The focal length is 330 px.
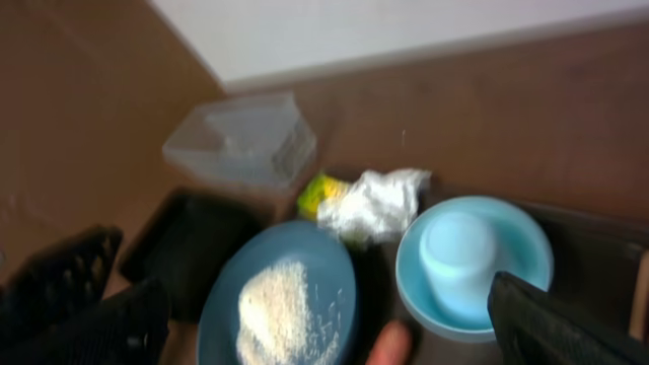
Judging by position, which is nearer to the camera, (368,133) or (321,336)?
(321,336)

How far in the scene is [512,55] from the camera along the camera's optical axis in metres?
0.46

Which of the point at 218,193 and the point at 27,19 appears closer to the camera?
the point at 218,193

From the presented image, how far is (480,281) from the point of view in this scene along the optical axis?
229 millimetres

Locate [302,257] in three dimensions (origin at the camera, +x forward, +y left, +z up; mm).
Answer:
(414, 24, -95)

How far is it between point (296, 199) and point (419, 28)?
1.177 feet

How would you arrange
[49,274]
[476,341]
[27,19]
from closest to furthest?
[476,341], [49,274], [27,19]

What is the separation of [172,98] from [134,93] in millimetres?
101

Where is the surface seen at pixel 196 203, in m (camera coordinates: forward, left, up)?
(0.652, 0.249, -0.044)

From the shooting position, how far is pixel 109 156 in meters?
0.84

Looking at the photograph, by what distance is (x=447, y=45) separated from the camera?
550 mm

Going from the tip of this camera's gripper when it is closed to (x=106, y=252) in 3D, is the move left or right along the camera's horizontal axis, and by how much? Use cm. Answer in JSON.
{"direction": "left", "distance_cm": 22.2}

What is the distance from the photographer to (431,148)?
1.411ft

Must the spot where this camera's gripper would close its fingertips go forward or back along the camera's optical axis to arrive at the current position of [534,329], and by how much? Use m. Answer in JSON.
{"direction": "back", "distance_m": 0.018}

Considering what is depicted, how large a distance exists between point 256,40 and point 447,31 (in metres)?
0.46

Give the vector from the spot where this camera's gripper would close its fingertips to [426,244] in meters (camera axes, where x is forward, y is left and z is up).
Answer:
(0.158, -0.081, -0.014)

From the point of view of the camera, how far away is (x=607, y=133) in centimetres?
32.5

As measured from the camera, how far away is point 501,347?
9.1 cm

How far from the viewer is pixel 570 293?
0.849 ft

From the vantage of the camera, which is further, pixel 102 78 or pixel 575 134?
pixel 102 78

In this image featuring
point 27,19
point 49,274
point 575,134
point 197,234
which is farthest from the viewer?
point 27,19

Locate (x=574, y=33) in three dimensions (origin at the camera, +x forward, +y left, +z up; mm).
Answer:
(423, -328, 191)

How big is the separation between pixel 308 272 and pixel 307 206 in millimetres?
93

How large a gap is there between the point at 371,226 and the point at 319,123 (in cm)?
29.4

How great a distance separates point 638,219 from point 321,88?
1.768 feet

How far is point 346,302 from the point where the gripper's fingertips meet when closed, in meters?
0.27

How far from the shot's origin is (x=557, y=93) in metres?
0.38
